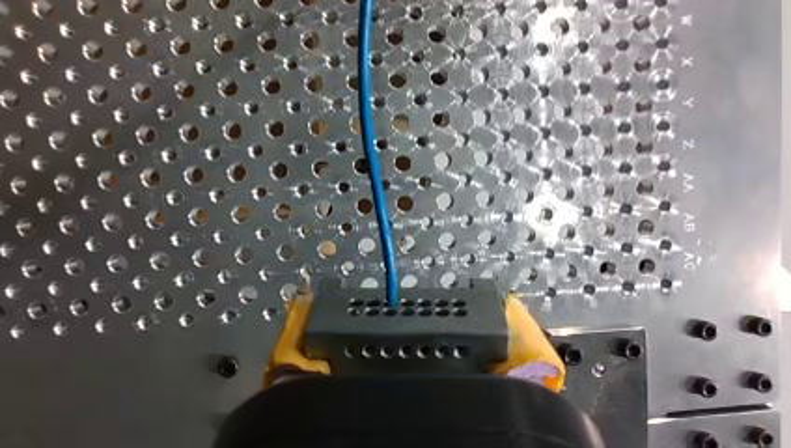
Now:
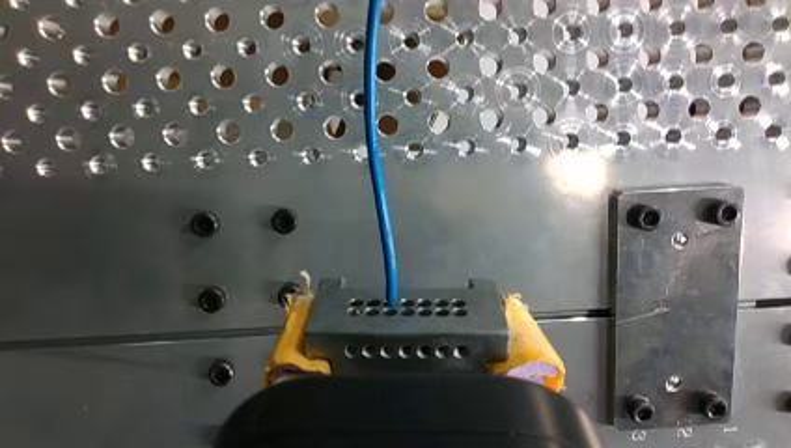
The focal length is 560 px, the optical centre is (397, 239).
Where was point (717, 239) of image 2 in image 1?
[628, 369]
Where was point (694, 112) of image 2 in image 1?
[605, 271]
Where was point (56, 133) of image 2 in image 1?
[113, 301]
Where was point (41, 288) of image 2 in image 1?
[96, 421]
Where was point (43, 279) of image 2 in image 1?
[98, 413]
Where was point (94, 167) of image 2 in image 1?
[141, 325]
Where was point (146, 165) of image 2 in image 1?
[182, 322]
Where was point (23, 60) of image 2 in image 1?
[88, 247]
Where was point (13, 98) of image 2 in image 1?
[79, 275]
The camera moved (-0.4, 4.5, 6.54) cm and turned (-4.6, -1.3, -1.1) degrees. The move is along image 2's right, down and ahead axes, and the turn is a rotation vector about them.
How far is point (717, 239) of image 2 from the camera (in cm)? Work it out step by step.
Same point in image 1: (628, 369)
Lens distortion: small
Without the rotation = (628, 369) rotated by (4.6, 1.3, 1.1) degrees = (637, 328)
Shift in y = 328 - 239 = 89 px
Pixels from centre = 328 - 239 = 89 px
Depth = (focal length * move down - pixels from centre * move ahead) / shift = (560 * 4.5 - 89 * 6.54) / 89 = (2520 - 582.06) / 89 = 1937.94 / 89 = 21.8 cm
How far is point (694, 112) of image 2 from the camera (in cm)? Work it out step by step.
Same point in image 1: (605, 271)
Lens distortion: small
Without the rotation = (605, 271) rotated by (4.6, 1.3, 1.1) degrees = (619, 230)
Shift in y = 230 - 112 = 118 px
Pixels from centre = 230 - 239 = -9 px
Depth = (focal length * move down - pixels from centre * move ahead) / shift = (560 * 4.5 - (-9) * 6.54) / 118 = (2520 - (-58.86)) / 118 = 2578.86 / 118 = 21.9 cm
